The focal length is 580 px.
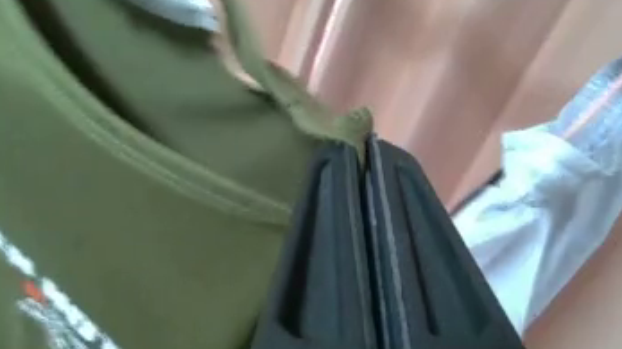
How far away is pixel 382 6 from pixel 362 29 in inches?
1.62

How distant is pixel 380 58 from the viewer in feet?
2.620

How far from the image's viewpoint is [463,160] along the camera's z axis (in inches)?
30.26

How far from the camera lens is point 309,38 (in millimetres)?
829

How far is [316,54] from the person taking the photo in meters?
0.828

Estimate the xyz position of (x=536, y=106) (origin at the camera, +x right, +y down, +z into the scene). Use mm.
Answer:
(265, -80, 682)

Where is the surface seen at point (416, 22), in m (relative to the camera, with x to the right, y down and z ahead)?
(0.134, -0.194, 0.743)

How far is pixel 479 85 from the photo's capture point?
0.706 metres

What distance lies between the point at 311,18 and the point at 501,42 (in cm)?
26.9

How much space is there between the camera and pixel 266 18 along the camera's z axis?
0.865m

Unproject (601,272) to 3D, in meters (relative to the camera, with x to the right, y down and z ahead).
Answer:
(0.377, 0.128, 0.750)

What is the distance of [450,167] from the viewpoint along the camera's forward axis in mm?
788

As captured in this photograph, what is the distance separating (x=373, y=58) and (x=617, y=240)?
1.277ft

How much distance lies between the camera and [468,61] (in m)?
0.703

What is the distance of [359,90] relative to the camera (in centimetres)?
83.5
